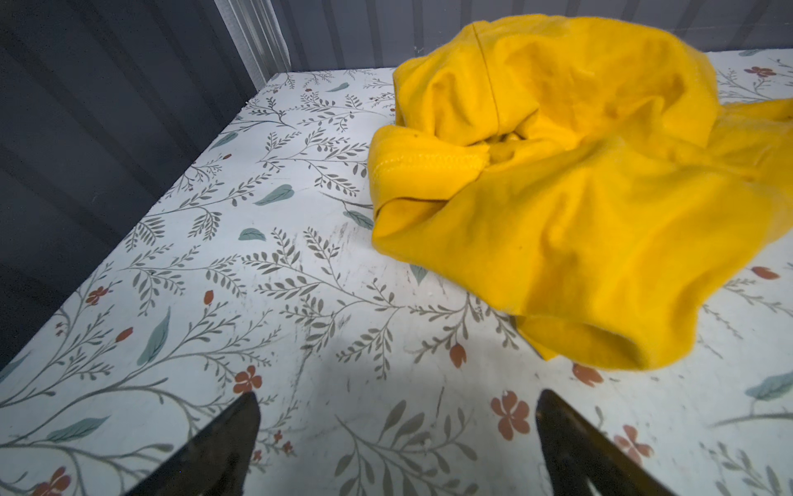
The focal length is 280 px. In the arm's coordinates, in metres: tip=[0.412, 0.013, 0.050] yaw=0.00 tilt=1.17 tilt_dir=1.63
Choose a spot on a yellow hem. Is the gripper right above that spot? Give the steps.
Yellow hem: pixel (579, 343)
Where the gripper would land: (405, 429)
Error right in the image ≈ 0.075 m
Error up in the image ≈ 0.023 m
Image right, in the arm's axes = (cos(yaw), sin(yaw)) = (cos(0.00), sin(0.00)) = (1.000, 0.000)
Image up, in the arm's axes = (-sin(yaw), cos(yaw)) = (0.000, 1.000)
Move = error right × image right + error up × image up = 0.075 × (1.000, 0.000) + 0.023 × (0.000, 1.000) = (0.075, 0.023) m
Target = tip + move = (0.412, 0.013) + (0.075, 0.023) = (0.487, 0.036) m
Distance to move = √(0.075² + 0.023²) = 0.078 m
Lined up (within 0.02 m)? 0.078 ≥ 0.02, so no
